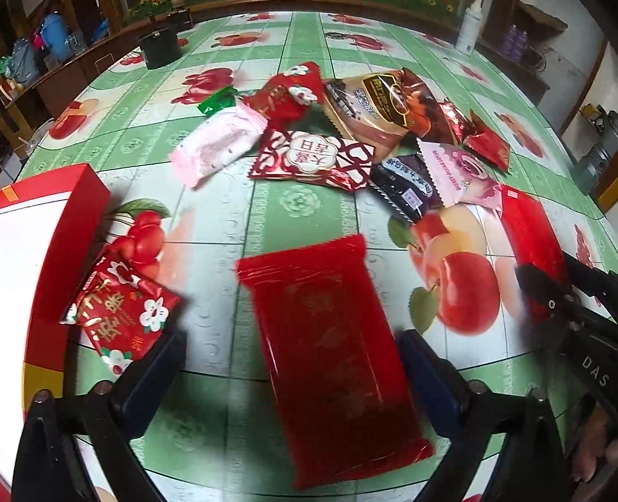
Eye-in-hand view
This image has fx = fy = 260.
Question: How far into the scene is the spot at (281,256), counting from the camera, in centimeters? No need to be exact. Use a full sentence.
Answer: Seen from the camera, the spot at (281,256) lies at a depth of 12 centimeters.

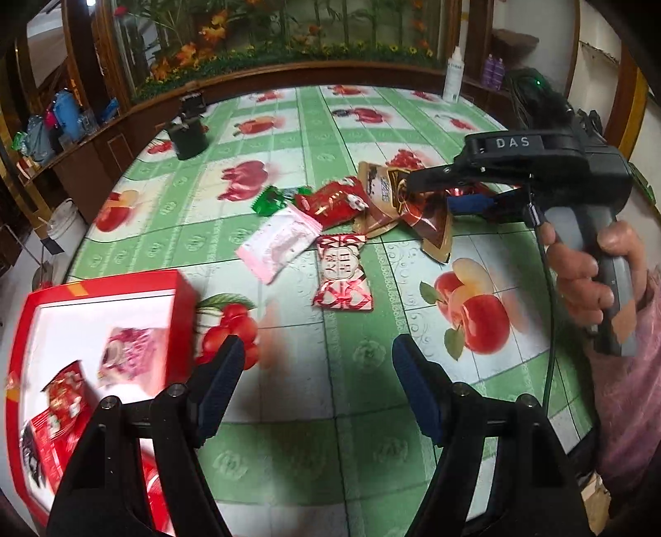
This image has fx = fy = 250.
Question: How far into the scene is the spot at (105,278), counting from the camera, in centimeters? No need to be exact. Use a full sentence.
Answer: Seen from the camera, the spot at (105,278) lies at a depth of 16 centimeters.

